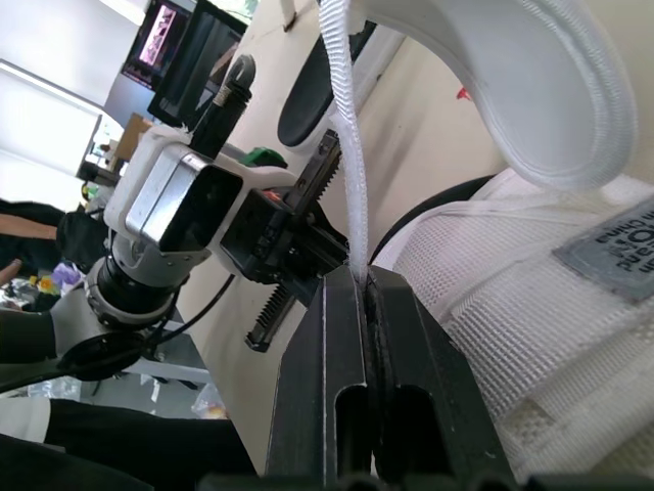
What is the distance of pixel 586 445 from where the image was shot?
0.070 metres

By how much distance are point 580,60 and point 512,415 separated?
68 mm

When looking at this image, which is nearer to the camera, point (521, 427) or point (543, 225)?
point (521, 427)

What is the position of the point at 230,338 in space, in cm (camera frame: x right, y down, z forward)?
(-8.6, 7.8, 34.7)

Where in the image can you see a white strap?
(339, 123)

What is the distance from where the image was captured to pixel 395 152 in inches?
10.05

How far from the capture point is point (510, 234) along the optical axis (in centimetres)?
10.6

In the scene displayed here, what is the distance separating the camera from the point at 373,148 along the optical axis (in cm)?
27.8

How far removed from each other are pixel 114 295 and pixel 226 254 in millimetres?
143

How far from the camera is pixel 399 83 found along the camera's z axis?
276 millimetres

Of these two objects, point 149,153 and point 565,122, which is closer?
point 565,122

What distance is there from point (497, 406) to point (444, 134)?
181mm

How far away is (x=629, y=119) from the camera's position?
0.074 m

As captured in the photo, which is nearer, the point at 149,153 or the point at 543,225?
the point at 543,225

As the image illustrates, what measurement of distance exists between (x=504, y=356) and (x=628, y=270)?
0.097 feet

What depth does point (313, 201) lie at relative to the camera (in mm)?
194

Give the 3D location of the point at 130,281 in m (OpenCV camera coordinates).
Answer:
(-0.142, 0.024, 0.282)

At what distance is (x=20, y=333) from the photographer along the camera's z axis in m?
0.300
